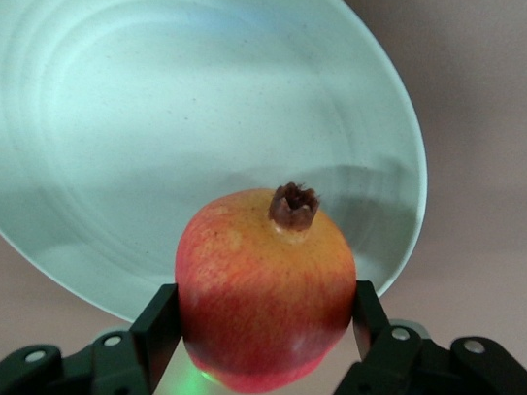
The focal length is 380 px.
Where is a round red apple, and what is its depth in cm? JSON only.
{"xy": [265, 289], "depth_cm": 12.0}
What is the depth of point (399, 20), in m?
0.140
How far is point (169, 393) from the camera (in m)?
0.305
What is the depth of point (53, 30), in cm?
15.4
